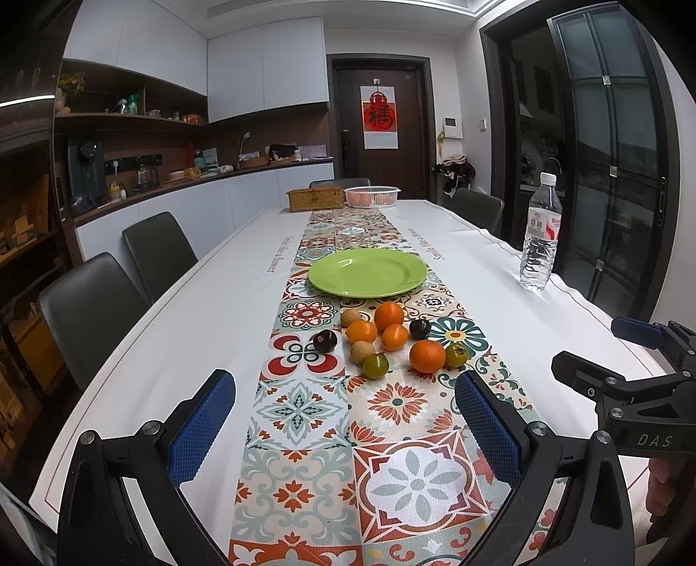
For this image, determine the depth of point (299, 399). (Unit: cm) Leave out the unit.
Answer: 26.0
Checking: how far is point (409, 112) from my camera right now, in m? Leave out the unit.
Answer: 2.113
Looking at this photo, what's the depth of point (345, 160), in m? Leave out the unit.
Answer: 2.339
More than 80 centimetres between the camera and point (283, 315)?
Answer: no
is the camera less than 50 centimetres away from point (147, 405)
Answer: yes
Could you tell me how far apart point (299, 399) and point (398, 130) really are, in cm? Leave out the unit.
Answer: 264.8
